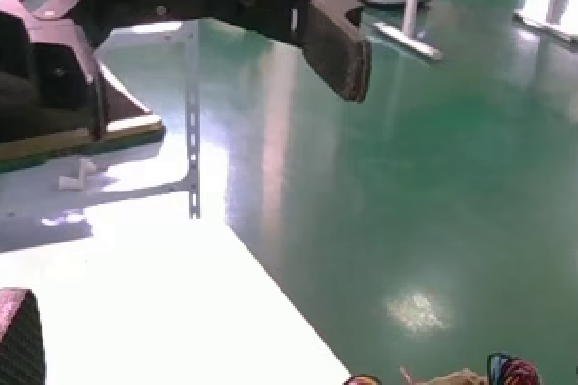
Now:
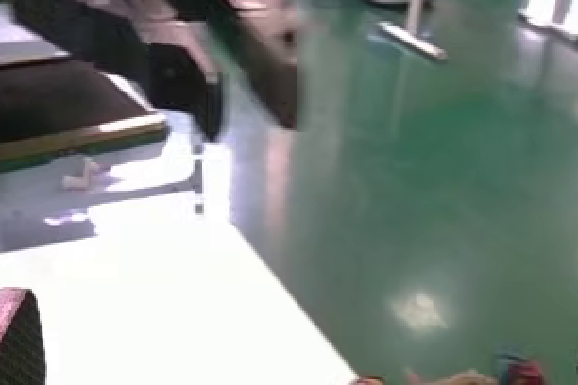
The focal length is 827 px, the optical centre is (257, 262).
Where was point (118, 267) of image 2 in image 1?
[115, 267]
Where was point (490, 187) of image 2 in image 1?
[485, 187]
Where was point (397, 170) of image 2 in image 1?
[393, 170]
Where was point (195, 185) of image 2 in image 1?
[191, 186]
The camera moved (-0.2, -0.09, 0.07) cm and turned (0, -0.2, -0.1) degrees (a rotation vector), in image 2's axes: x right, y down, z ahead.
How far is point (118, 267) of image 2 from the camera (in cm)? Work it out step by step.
Match in image 1: (115, 267)
Lens distortion: small
Corrected for the turn = (115, 267) rotated by (0, 0.2, 0.1) degrees = (118, 267)
Shift in x = 118 − 118 = 0 px, too small to triangulate
Depth by eye ≈ 105.5 cm
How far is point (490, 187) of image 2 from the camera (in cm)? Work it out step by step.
Match in image 1: (485, 187)
Lens distortion: small
Corrected for the turn = (485, 187) rotated by (0, 0.2, 0.1) degrees = (488, 187)
Shift in x = 488 − 490 = -2 px, too small to triangulate
Depth by eye ≈ 269.7 cm
